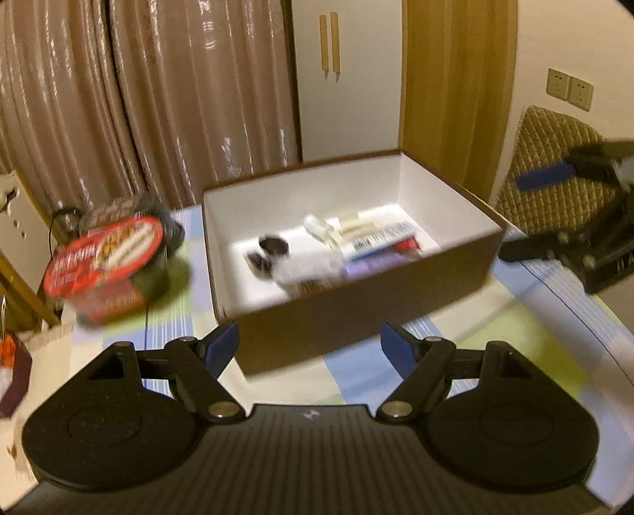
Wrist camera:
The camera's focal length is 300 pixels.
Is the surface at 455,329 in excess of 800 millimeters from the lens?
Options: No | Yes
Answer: No
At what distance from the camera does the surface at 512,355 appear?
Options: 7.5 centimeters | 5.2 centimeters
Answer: 7.5 centimeters
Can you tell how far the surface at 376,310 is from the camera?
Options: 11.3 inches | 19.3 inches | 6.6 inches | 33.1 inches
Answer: 11.3 inches
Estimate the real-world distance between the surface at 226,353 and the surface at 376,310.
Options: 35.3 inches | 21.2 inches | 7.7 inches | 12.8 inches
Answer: 7.7 inches
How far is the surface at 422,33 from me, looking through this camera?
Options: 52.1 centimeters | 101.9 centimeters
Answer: 52.1 centimeters
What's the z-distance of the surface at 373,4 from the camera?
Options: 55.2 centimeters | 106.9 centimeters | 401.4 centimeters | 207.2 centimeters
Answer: 55.2 centimeters
